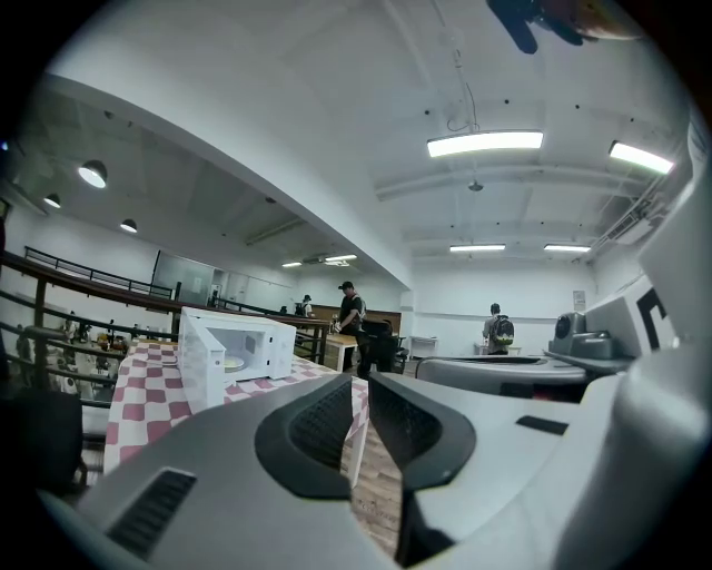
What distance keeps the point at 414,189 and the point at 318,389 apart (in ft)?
10.848

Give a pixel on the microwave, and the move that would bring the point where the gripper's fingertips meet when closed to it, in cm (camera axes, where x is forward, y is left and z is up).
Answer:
(261, 343), offset (53.3, 42.2, -18.3)

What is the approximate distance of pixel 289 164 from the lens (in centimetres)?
140.7

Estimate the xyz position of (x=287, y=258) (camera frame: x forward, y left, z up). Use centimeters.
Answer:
(577.8, 258.3, 107.0)

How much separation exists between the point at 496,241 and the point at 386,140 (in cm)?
367.7

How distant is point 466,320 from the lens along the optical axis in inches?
167.12

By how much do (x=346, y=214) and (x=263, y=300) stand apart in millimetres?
4457

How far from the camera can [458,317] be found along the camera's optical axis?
14.295ft

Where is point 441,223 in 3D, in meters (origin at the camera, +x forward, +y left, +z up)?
(3.492, -1.889, 1.497)

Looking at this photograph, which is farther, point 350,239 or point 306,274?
point 306,274

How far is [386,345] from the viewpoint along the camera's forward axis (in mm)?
1747

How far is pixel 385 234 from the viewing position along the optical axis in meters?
3.372

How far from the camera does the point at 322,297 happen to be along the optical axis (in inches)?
235.71

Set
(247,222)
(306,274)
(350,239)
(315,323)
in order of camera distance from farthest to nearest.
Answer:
(306,274)
(247,222)
(350,239)
(315,323)

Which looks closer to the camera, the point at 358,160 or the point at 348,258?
the point at 358,160

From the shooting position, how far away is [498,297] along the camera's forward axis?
12.780 ft

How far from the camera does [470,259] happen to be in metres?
4.318

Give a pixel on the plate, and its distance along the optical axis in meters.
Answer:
(234, 362), 0.586 meters

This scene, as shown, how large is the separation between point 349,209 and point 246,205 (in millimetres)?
2687
